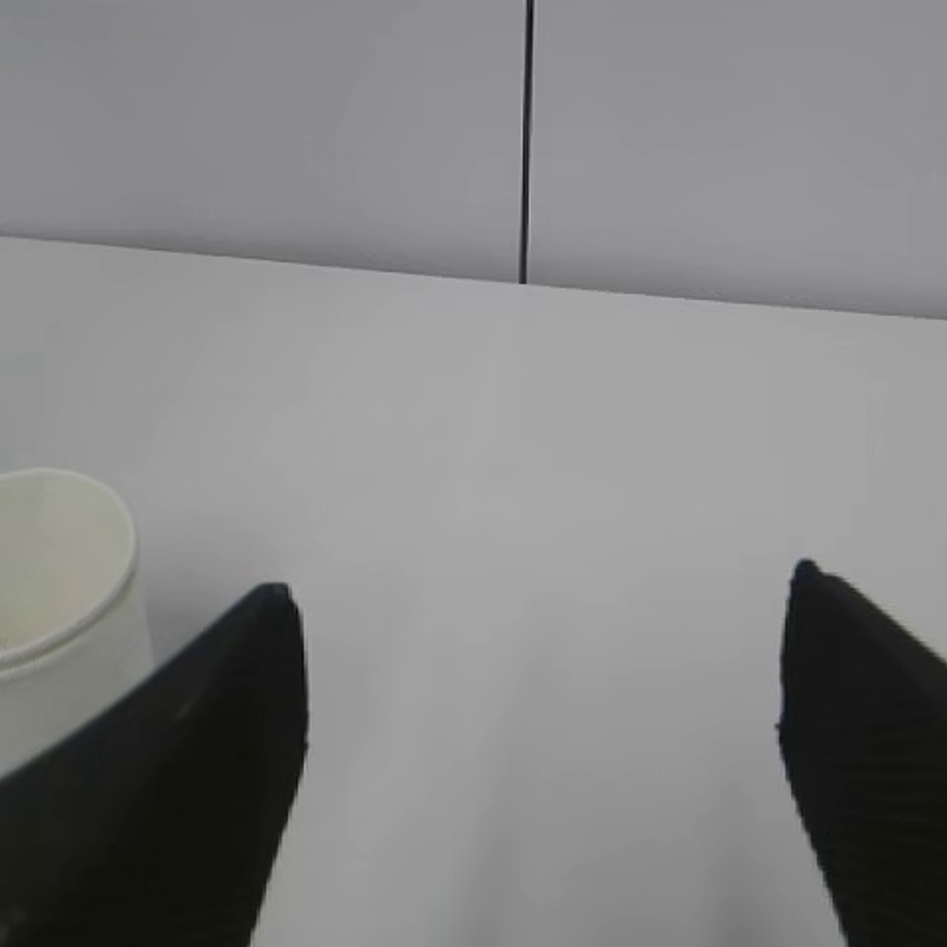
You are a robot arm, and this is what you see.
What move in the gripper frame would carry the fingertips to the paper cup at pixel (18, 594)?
The hand-frame displacement from the fingertips to the paper cup at pixel (18, 594) is 6.1 inches left, 3.6 inches down and 6.0 inches forward.
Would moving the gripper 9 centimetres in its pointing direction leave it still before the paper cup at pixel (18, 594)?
yes
